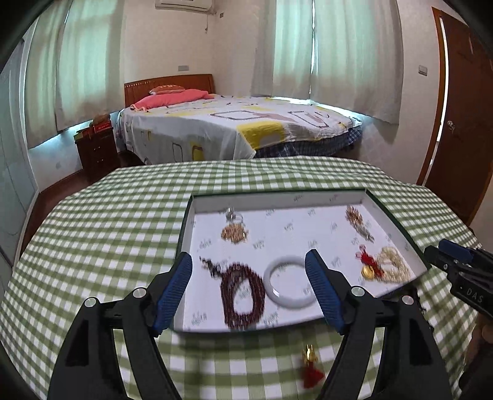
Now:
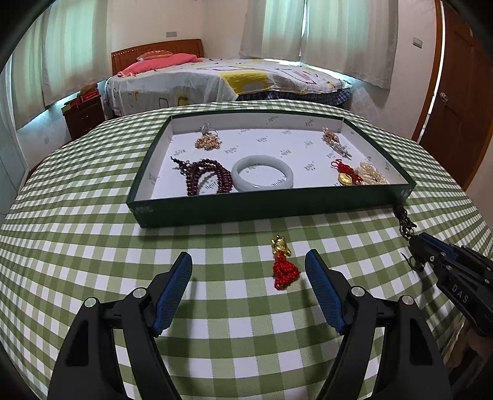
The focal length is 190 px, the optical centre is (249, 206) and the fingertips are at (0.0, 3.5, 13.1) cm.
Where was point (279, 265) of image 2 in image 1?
[308, 373]
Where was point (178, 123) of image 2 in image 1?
[201, 203]
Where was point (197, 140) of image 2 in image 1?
[223, 229]
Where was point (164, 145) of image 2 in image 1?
[188, 233]
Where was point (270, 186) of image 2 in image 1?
[301, 297]
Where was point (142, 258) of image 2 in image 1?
[185, 369]
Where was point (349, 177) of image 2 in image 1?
[372, 269]
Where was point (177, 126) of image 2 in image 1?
[200, 205]
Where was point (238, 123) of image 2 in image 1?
[262, 204]
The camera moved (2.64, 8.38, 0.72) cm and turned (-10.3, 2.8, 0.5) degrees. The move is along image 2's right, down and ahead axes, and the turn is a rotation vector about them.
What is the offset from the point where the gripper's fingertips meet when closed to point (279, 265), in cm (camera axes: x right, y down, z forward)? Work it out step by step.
Match in image 1: (308, 373)
Lens distortion: too large to triangulate
Depth ≈ 13.2 cm
Right of the camera ≈ 2.2 cm
Down from the camera ≈ 4.3 cm
From the fingertips = (right, down, depth) - fingertips = (2.2, 4.3, 13.2) - (0.0, 3.5, 13.1) = (2.2, 0.8, 0.1) cm
Between the fingers? maybe
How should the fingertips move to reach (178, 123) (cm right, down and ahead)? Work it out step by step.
Match in image 1: (201, 203)
Lens distortion: too large to triangulate
Depth ≈ 28.4 cm
Right of the camera ≈ -12.0 cm
Down from the camera ≈ -14.0 cm
From the fingertips = (right, down, depth) - fingertips = (-12.0, -14.0, 28.4) - (0.0, 3.5, 13.1) = (-12.0, -17.5, 15.3) cm
Between the fingers? no
